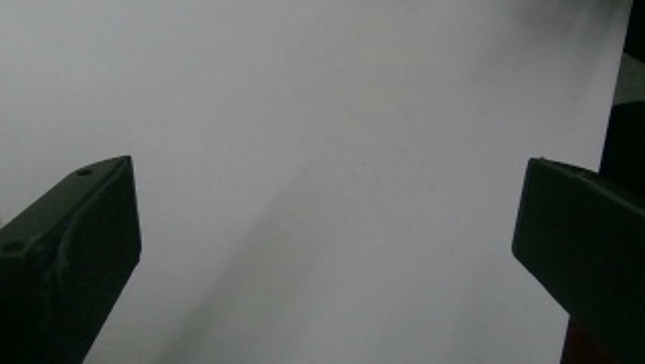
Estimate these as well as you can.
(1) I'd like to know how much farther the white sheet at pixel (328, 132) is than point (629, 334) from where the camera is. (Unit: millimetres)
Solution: Relative to the camera, the white sheet at pixel (328, 132) is deeper than point (629, 334) by 124 mm.
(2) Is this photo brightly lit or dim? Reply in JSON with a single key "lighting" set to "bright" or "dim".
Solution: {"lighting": "dim"}
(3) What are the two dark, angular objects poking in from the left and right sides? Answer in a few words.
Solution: The gripper's fingers
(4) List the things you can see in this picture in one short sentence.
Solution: Two dark gripper fingers are over a plain pale surface, with some dark areas beyond its right edge.
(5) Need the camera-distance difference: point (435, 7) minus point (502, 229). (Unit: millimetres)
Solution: From the viewpoint, point (435, 7) is farther than point (502, 229) by approximately 80 mm.
